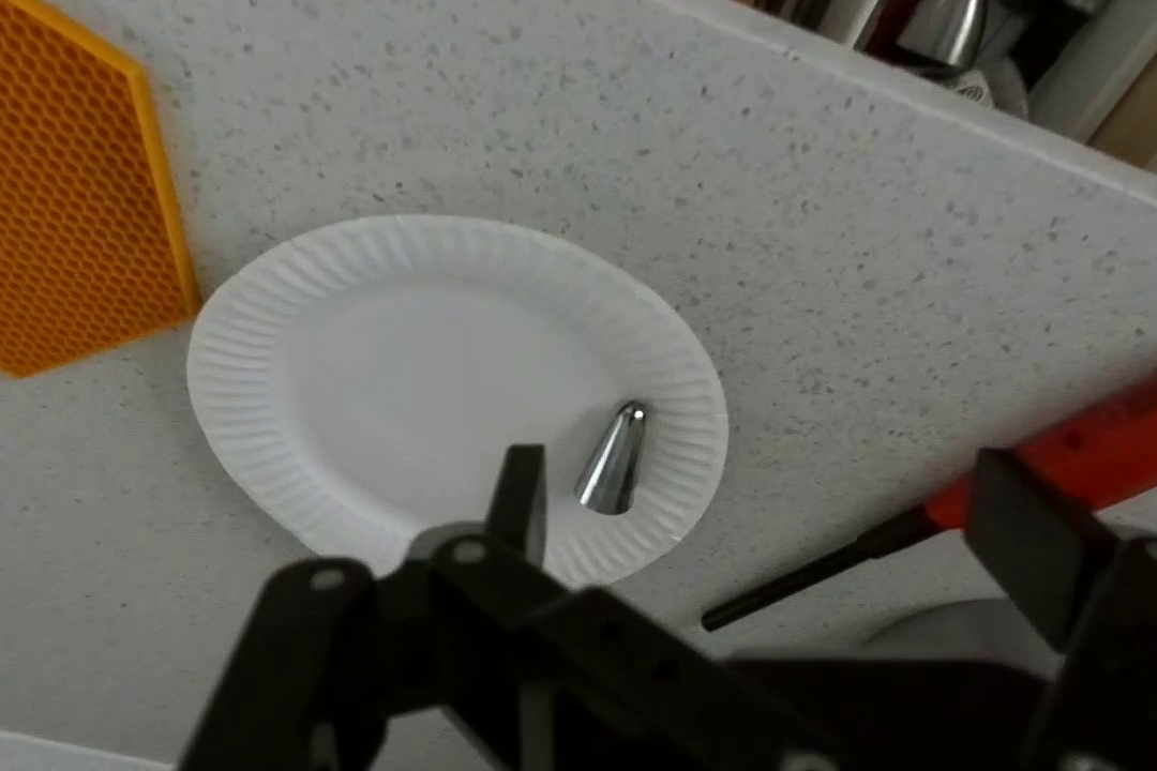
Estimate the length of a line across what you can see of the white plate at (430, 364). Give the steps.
Physical size: about 22.3 cm
Opposite edges: (187, 382), (727, 413)
Size in pixels = sqrt((727 - 187)^2 + (413 - 382)^2) = 541 px
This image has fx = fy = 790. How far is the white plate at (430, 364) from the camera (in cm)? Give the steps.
Distance from the camera = focal length * physical size / size in pixels = 790 * 22.3 / 541 = 32.6 cm
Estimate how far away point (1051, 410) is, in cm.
32.7
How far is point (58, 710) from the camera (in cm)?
57.9
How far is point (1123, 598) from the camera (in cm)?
9.7
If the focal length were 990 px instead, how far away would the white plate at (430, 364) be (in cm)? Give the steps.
Distance from the camera = focal length * physical size / size in pixels = 990 * 22.3 / 541 = 40.8 cm
